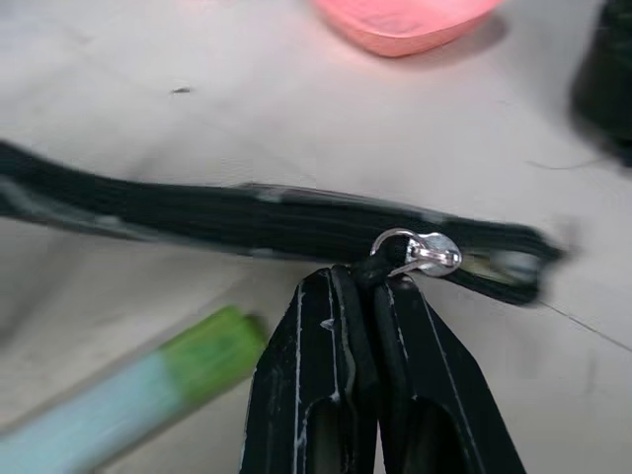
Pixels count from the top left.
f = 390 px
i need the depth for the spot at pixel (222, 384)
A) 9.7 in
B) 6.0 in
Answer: B
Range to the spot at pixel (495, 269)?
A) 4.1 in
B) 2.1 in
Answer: A
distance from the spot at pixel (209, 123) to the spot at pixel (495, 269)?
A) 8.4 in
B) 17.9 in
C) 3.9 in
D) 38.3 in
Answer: A
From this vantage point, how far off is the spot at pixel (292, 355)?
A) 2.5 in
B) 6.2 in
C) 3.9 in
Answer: A
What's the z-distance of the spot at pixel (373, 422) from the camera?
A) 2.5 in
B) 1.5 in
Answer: A
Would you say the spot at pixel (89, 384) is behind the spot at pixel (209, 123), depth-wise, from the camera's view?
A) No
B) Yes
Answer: A
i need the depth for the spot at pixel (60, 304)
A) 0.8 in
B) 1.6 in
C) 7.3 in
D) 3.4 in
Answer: C
